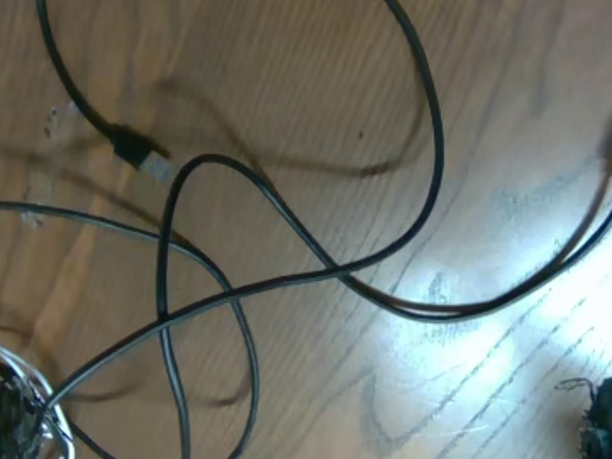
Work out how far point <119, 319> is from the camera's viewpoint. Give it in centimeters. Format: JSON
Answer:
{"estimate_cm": 33.9}
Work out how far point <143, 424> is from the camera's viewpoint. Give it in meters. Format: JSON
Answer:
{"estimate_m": 0.362}
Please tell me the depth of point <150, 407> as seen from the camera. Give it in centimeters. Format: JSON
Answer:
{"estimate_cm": 35.7}
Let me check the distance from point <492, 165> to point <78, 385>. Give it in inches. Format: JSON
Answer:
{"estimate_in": 11.4}
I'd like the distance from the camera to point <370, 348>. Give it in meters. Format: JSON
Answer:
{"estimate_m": 0.328}
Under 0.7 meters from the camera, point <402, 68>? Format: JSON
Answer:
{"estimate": true}
